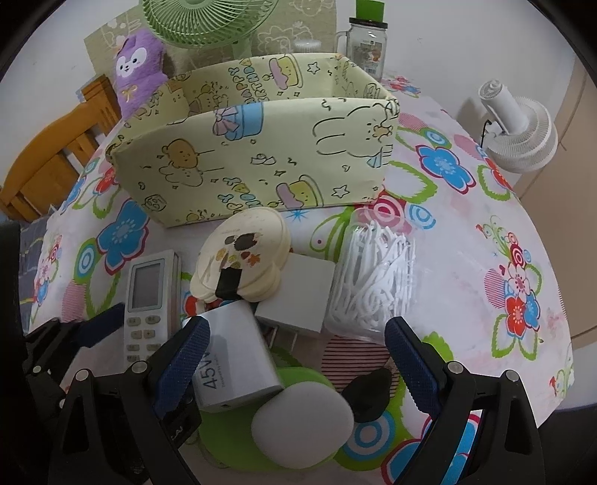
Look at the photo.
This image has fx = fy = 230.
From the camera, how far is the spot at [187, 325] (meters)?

0.098 m

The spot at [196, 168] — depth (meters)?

0.132 m

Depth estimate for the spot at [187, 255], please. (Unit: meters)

0.177 m

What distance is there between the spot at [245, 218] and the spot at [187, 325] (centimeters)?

9.3 cm

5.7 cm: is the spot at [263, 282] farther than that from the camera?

Yes

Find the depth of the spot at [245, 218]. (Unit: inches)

6.5 in

